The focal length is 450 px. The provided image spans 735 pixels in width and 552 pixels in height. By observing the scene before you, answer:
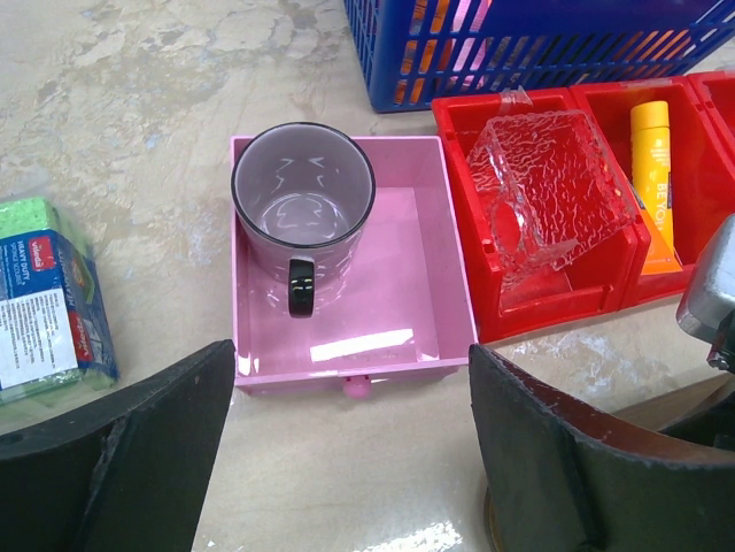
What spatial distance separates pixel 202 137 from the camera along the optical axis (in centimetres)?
37.9

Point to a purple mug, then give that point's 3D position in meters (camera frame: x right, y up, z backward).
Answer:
[301,201], at (-0.057, 0.061, -0.351)

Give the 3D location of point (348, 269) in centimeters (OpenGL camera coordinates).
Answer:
(-2.1, 0.8, -35.6)

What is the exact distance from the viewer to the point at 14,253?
26.0 centimetres

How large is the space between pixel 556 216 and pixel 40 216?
370 millimetres

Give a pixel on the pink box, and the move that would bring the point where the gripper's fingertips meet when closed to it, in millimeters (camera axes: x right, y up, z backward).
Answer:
(345, 288), offset (-15, 18, -202)

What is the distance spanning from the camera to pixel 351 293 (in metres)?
0.350

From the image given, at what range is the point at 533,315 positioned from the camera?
329 mm

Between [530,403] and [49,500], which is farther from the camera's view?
[530,403]

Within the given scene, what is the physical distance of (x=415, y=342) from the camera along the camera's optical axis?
0.345 metres

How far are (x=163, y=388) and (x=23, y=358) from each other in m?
0.206

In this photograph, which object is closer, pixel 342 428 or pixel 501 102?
pixel 342 428

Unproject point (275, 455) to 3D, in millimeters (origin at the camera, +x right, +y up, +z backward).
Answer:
(-69, -121, -306)

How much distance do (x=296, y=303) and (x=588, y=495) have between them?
0.708ft

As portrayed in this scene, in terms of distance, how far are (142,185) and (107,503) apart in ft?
1.095

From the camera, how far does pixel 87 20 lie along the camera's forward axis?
40.0 cm

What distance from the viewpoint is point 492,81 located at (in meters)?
0.395

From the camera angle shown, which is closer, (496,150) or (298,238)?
(496,150)

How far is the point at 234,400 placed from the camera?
1.030 feet

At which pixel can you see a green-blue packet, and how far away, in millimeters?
(52,300), 256 millimeters

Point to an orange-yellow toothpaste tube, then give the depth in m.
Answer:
(650, 174), 0.383 m
